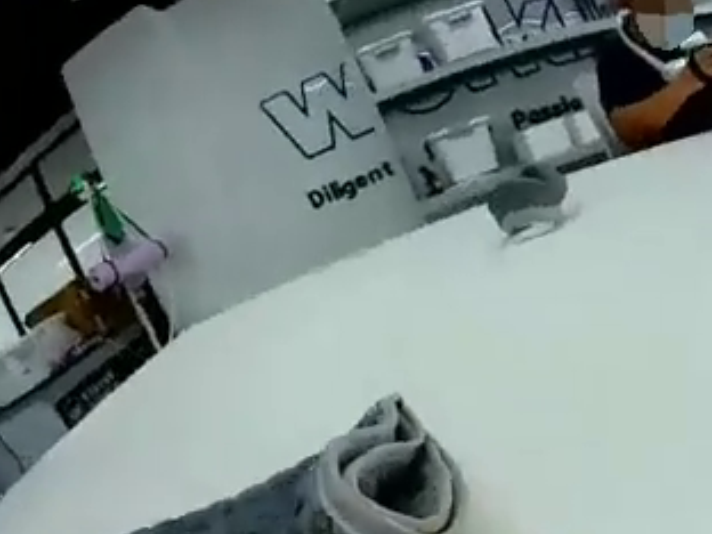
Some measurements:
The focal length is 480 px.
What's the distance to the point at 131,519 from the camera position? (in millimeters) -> 336 mm, roughly.
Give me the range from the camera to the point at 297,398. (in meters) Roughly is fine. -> 0.45 m from the camera.
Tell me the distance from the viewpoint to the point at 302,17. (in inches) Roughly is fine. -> Depth: 102 in.
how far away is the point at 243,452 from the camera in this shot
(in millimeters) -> Close to 383 mm.
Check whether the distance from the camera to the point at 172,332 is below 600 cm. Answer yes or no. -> yes
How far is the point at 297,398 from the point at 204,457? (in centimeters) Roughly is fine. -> My estimate is 11 cm.
